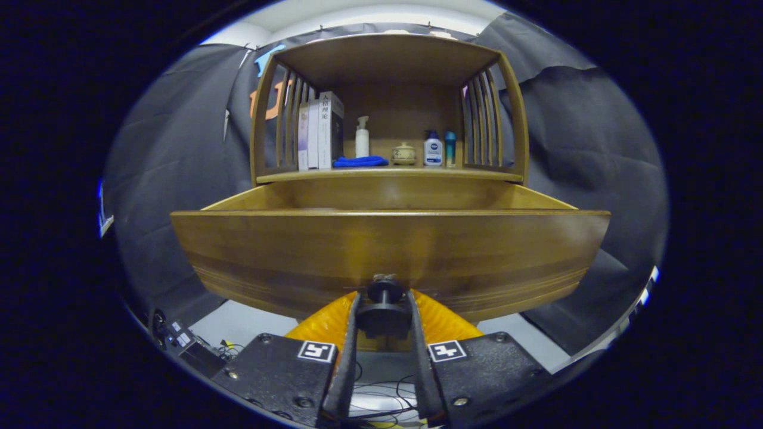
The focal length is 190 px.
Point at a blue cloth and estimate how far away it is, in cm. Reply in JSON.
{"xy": [359, 161], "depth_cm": 49.1}
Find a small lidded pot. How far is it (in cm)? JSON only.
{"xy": [403, 154], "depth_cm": 54.5}
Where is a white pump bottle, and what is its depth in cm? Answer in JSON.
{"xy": [362, 138], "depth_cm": 56.1}
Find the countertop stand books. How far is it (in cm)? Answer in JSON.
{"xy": [320, 130], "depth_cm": 44.8}
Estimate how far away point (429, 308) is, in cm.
11.0
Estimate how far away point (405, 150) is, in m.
0.540
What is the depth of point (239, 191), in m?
0.865
